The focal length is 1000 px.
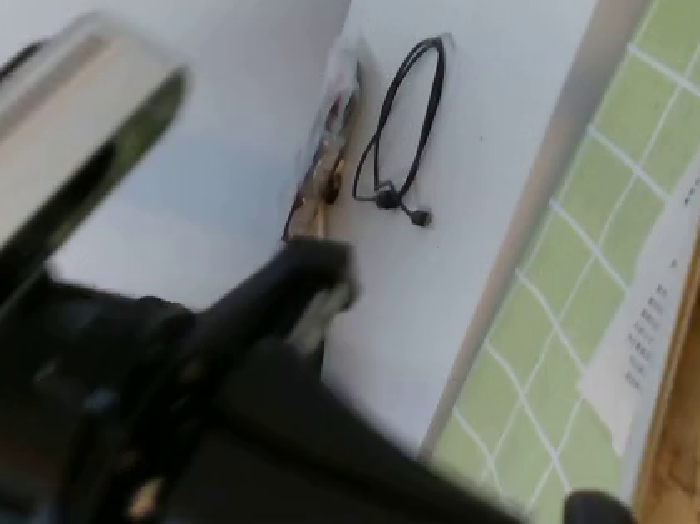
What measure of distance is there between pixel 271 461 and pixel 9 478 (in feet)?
0.180

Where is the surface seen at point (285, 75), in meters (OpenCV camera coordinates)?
(-0.066, -0.189, 1.028)

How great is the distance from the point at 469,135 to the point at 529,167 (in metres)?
0.090

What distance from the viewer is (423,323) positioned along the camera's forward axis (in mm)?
544

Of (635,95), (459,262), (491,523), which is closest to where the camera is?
(491,523)

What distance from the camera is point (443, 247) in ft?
1.763

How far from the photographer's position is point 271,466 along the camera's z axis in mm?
219

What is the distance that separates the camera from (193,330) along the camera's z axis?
240mm

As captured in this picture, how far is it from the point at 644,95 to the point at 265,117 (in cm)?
70.4

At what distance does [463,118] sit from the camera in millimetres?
554

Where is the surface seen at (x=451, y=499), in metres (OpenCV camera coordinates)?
(0.022, 0.052, 0.217)

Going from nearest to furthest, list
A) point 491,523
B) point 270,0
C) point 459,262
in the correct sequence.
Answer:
point 491,523
point 459,262
point 270,0

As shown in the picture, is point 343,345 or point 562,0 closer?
point 562,0

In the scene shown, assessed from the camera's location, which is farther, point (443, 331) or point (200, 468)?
point (443, 331)

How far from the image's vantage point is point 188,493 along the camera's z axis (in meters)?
0.215

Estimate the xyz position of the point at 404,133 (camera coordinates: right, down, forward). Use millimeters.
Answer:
(36, -85, 664)

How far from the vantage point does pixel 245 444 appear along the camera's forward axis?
0.221 meters

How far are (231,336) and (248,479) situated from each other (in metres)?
0.041

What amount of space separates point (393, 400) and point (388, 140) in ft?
0.686

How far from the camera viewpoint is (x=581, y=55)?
1.384 ft

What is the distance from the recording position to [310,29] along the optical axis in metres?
1.015

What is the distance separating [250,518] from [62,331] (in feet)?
0.196
